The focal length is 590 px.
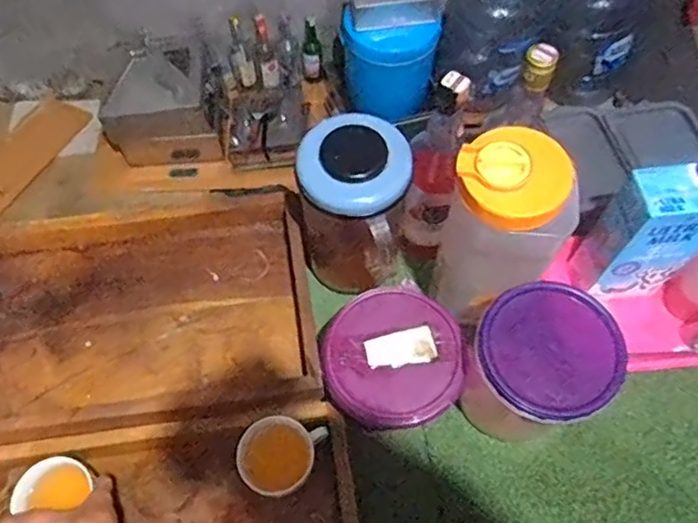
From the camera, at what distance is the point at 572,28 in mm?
1703

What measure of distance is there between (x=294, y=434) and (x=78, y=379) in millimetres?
250

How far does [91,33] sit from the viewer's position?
179.9 centimetres

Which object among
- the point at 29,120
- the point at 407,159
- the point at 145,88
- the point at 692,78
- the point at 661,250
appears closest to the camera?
the point at 407,159

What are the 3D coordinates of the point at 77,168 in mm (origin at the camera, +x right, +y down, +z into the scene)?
(-866, -295, 1847)

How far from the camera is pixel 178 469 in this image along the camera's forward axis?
0.643 metres

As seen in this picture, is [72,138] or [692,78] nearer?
[692,78]

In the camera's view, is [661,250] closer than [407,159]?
No

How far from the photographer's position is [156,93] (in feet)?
5.811

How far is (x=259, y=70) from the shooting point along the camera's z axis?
1.919 meters

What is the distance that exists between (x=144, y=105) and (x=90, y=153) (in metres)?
0.250

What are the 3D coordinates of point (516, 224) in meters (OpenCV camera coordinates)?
(0.145, -0.031, 0.519)

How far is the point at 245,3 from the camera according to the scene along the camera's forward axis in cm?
175.9

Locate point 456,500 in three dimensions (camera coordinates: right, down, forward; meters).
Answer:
(0.119, 0.267, 0.645)

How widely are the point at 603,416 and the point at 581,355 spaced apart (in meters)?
0.186

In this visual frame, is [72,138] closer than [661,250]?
No

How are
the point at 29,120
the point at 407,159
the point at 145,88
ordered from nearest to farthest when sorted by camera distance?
1. the point at 407,159
2. the point at 145,88
3. the point at 29,120

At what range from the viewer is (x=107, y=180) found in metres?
1.819

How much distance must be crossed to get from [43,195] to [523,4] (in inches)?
60.32

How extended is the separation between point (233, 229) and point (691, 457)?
1.969 ft

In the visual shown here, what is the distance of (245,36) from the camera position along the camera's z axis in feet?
6.029

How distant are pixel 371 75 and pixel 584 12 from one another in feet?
2.039

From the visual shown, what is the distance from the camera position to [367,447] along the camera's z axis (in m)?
0.665
